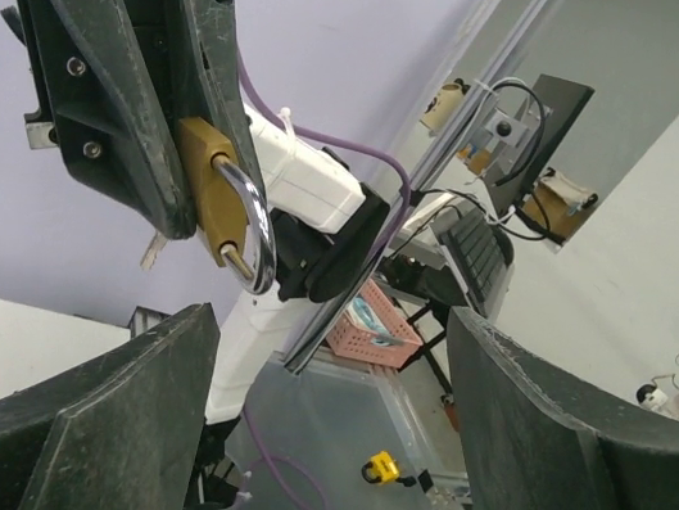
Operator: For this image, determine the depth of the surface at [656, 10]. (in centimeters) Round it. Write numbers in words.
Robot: two hundred sixty-seven centimetres
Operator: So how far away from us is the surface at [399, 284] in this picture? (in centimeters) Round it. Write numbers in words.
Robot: one hundred sixty-nine centimetres
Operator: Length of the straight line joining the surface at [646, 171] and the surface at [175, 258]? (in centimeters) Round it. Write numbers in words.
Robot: two hundred thirty-one centimetres
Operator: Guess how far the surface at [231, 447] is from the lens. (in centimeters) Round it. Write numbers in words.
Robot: eighty-two centimetres
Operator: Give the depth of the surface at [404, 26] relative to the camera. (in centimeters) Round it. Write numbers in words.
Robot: eighty-six centimetres
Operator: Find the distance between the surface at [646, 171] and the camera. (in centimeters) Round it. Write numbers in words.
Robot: two hundred forty-seven centimetres
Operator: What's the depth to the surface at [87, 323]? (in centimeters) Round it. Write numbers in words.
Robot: eighty-six centimetres
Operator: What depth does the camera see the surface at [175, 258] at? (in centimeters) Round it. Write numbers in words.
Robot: ninety centimetres
